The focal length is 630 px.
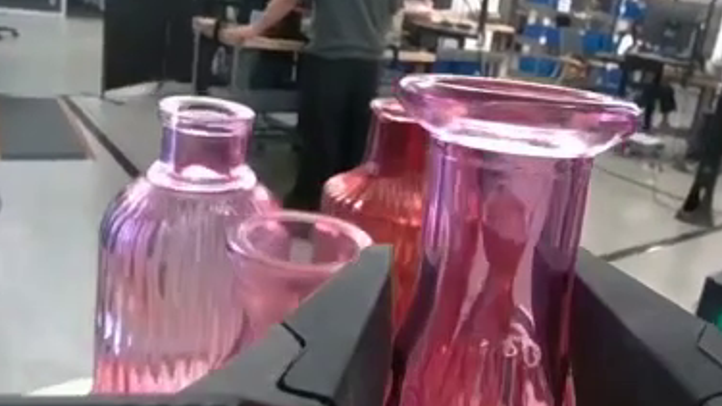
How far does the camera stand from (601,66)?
5270 mm

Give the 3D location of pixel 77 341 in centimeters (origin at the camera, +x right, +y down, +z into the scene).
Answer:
(-85.0, 41.7, 200.8)

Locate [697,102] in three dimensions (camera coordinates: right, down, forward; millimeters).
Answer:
(2769, -819, 4824)

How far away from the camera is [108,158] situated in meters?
3.55

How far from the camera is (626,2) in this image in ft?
16.86

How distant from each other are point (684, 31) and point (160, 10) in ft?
13.67

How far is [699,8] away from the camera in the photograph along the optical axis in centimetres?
480.1

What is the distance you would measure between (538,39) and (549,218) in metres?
5.81

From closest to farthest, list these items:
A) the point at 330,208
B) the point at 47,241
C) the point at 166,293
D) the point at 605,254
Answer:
the point at 166,293 < the point at 330,208 < the point at 47,241 < the point at 605,254

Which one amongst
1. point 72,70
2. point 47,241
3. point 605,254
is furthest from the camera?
point 72,70

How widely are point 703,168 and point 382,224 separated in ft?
14.20

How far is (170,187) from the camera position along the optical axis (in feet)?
0.66

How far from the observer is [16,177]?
3.13m

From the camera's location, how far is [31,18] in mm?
5557

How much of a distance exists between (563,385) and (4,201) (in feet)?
10.46

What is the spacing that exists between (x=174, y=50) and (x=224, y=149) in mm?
4986

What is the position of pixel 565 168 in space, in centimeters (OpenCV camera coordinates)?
(2.8, -0.5, 8.4)

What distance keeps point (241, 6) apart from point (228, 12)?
88mm

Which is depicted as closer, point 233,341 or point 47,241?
point 233,341

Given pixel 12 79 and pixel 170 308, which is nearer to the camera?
pixel 170 308

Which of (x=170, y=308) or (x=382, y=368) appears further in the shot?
(x=170, y=308)

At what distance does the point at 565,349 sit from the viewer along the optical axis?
9.2 centimetres

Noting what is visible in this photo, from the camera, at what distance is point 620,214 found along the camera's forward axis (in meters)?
3.73
